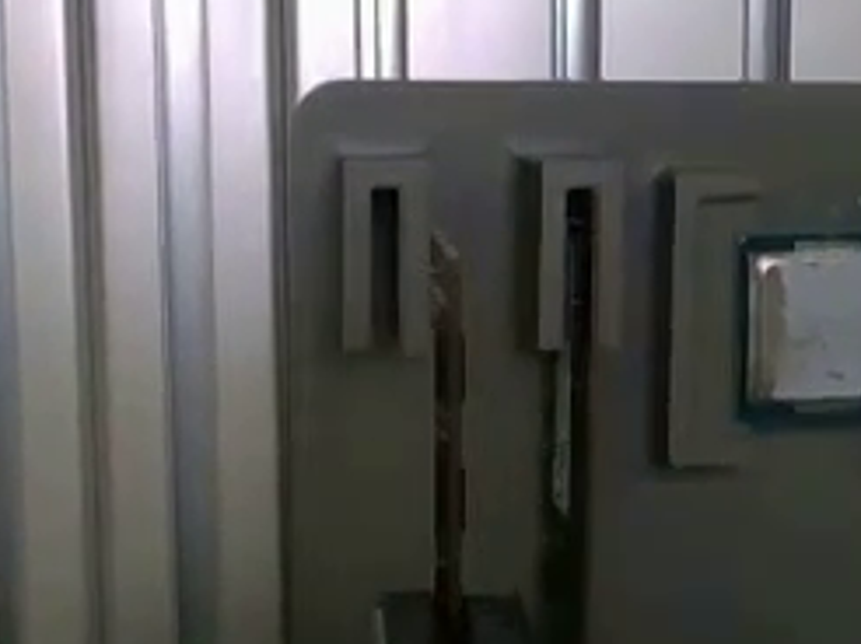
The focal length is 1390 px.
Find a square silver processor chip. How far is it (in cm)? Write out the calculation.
Pixel: (824, 299)
Edge pixels: (829, 239), (829, 407)
Size in the image = 407 - 239 = 168 px
Actual size ≈ 3.2 cm
Distance from the camera = focal length * actual size / size in the image = 1390 * 3.2 / 168 = 26.5 cm
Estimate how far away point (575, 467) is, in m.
0.272
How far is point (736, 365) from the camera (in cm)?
26.6
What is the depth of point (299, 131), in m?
0.264
